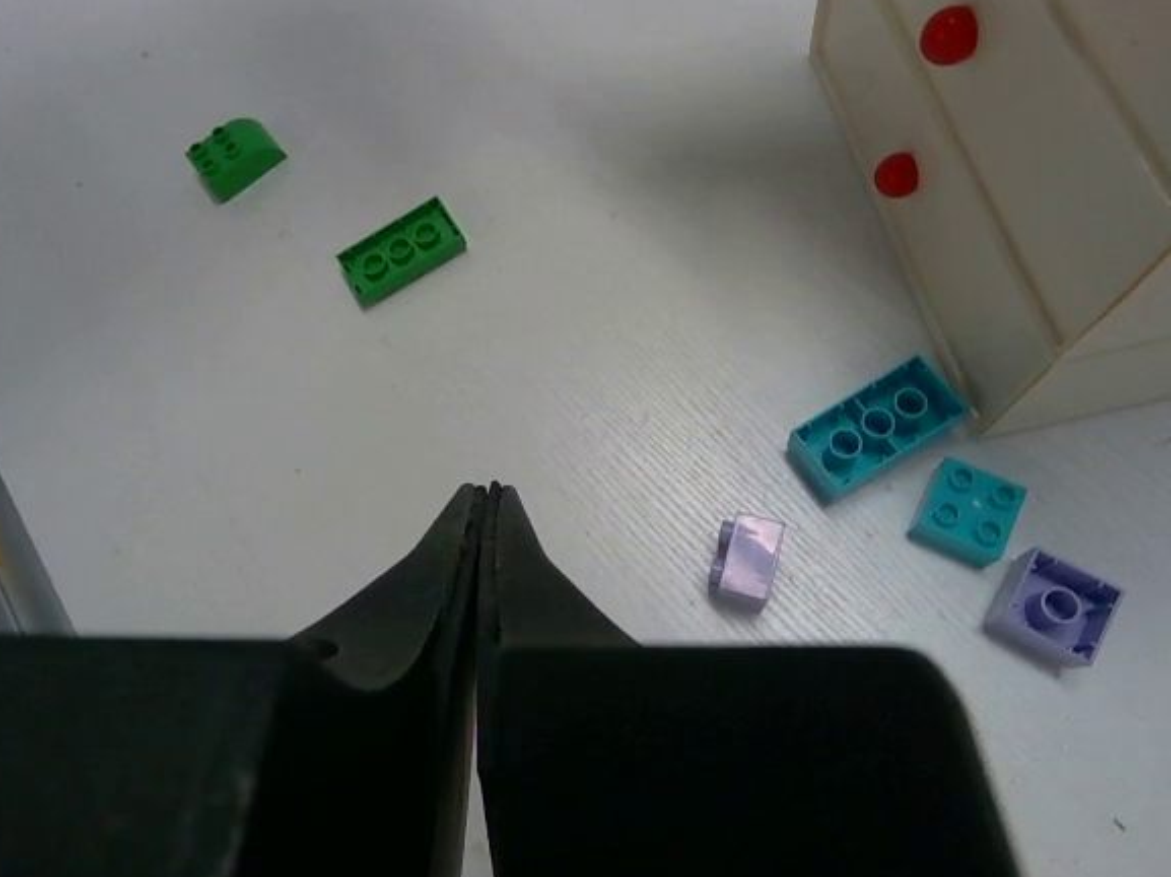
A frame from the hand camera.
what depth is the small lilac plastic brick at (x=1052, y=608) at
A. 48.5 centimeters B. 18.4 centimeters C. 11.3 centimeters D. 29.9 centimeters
D

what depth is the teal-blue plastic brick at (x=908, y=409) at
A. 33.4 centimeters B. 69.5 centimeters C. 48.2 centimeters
A

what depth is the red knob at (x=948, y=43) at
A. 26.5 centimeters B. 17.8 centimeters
A

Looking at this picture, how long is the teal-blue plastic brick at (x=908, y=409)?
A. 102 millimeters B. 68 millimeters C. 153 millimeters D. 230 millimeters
B

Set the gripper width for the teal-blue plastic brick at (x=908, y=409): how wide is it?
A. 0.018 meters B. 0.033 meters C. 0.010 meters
B

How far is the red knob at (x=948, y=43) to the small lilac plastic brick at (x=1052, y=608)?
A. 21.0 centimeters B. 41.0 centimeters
A

